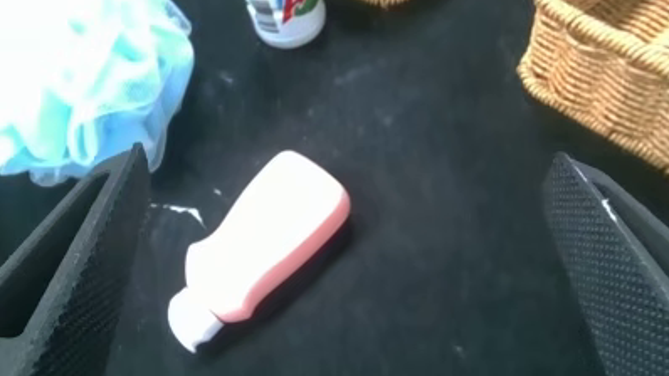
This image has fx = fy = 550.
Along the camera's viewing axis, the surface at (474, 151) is 31.7 cm out.
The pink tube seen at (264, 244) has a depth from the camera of 28.4 cm.
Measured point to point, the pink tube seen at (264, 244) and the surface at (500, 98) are 16.5 cm apart.
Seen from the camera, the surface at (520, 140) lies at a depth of 31.6 cm.
